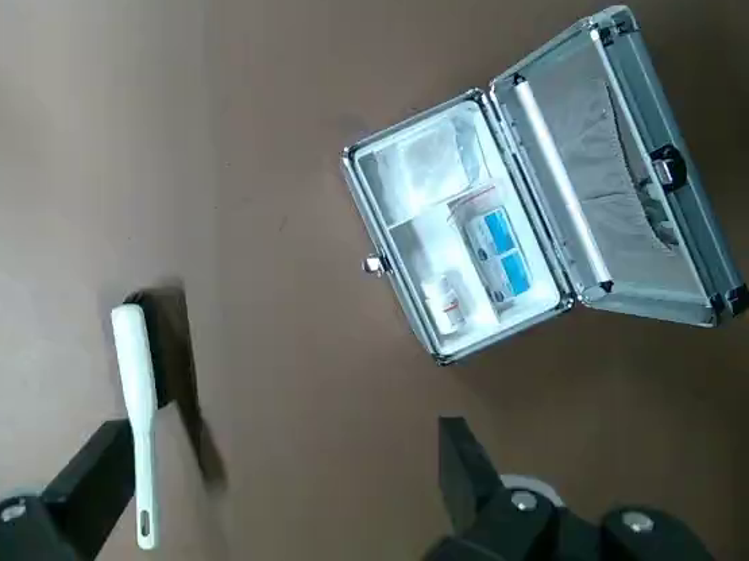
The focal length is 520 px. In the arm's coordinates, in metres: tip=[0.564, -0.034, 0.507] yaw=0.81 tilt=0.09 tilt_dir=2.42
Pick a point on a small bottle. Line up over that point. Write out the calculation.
Small bottle: pixel (441, 298)
Spot straight below the gripper: (315, 271)
Gap right in the picture ≈ 0.136 m
Gap up in the picture ≈ -0.020 m
Picture right, in the arm's axes = (cos(yaw), sin(yaw)) = (cos(0.81), sin(0.81)) = (0.689, 0.724)
Picture up, in the arm's axes = (-sin(yaw), cos(yaw)) = (-0.724, 0.689)
Move = gap right × picture right + gap up × picture up = 0.136 × (0.689, 0.724) + (-0.020) × (-0.724, 0.689) = (0.108, 0.085) m
Goal = tip + move = (0.564, -0.034) + (0.108, 0.085) = (0.672, 0.051) m
Distance to move = √(0.108² + 0.085²) = 0.137 m
Lined up to begin with (within 0.02 m)? 0.137 ≥ 0.02, so no
